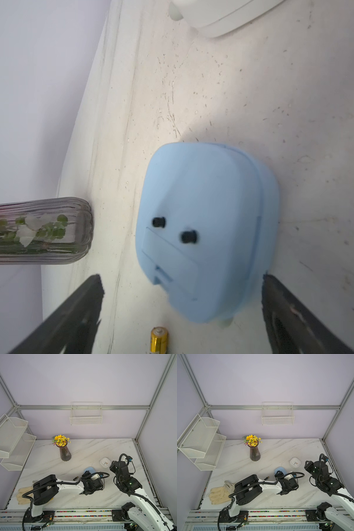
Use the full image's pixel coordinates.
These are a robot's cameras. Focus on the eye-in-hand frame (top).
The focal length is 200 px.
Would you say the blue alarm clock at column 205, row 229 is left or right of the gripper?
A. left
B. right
B. right
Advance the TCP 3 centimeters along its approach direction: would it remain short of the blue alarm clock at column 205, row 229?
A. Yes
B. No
B. No
